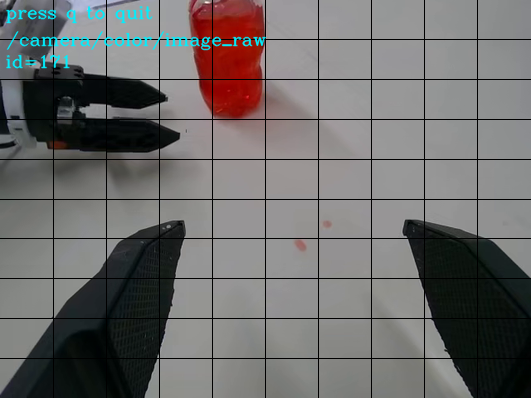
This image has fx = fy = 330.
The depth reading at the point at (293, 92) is 37.6 centimetres.
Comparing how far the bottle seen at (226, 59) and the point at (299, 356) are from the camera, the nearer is the point at (299, 356).
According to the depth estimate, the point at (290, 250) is 24.3 centimetres from the camera.
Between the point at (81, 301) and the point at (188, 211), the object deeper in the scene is the point at (188, 211).
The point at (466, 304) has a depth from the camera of 7.3 centimetres.
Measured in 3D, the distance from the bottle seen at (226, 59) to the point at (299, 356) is 24.5 centimetres.
